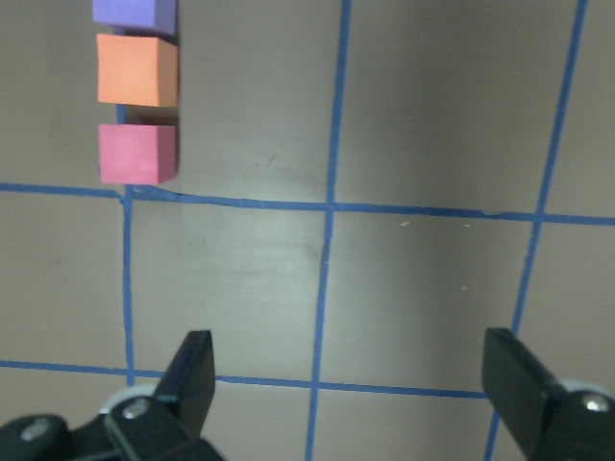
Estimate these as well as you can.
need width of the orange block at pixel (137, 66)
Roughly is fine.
Around 7 centimeters.
